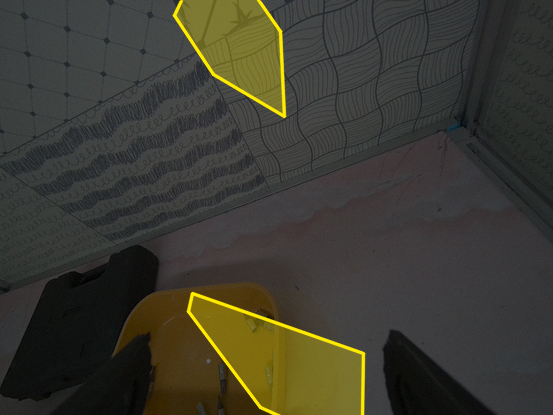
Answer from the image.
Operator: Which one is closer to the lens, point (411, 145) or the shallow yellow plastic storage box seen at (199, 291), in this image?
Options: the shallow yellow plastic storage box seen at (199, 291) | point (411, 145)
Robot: the shallow yellow plastic storage box seen at (199, 291)
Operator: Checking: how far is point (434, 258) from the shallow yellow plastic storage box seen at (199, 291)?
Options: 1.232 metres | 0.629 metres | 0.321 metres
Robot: 0.321 metres
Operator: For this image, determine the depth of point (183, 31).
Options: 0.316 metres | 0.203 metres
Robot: 0.316 metres
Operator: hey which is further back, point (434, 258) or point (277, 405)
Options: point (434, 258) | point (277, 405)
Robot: point (434, 258)
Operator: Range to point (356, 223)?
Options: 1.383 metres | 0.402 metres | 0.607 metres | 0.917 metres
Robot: 0.402 metres
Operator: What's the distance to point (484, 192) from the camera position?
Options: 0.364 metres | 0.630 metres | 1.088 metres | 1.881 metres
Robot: 0.364 metres
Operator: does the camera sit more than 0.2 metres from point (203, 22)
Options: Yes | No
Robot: Yes
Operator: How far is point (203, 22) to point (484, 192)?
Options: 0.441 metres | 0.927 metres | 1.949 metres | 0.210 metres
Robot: 0.441 metres
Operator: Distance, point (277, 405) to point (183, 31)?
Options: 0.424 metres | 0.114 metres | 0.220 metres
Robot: 0.424 metres
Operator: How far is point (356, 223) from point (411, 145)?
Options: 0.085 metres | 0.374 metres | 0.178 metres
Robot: 0.178 metres
